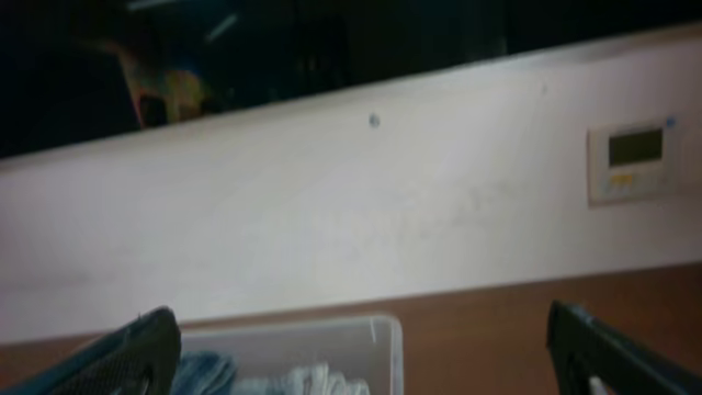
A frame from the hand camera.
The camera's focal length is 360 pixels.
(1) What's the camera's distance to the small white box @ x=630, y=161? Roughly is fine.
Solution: 56 cm from the camera.
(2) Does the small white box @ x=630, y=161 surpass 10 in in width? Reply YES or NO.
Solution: NO
